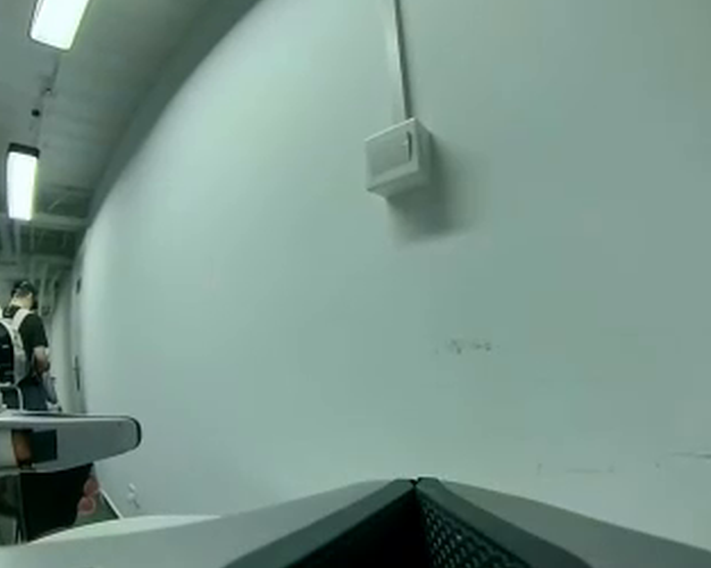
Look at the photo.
[request] Distance from camera to the spot at pixel <673, 289>: does it exceed 0.1 metres? Yes or no?
[reply] yes
[request] Camera-to-spot at pixel <362, 407> range?
[reply] 0.499 metres
[request] Estimate how far the spot at pixel <219, 376> lies from the spot at pixel <553, 89> in the physical scene.
[reply] 0.870 metres
[request] Please identify which of the spot at pixel <553, 89> and the spot at pixel <271, 544> is nearest the camera.
[reply] the spot at pixel <271, 544>
